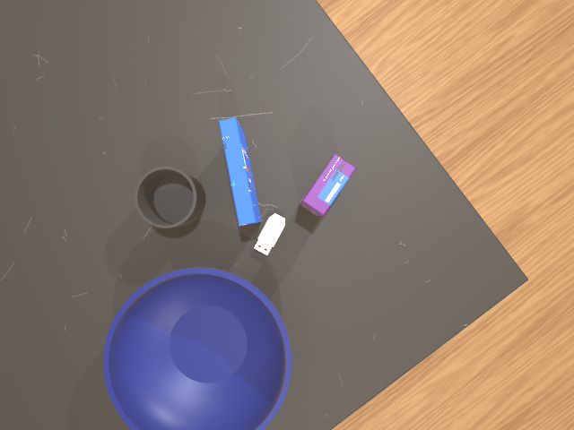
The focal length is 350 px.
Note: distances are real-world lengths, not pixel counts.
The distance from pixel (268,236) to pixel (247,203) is 5.8 cm.
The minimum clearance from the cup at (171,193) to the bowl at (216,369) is 3.4 cm.
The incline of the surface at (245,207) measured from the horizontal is 0°.
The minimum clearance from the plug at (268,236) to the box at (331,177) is 1.9 cm.
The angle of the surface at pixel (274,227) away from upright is 89°.
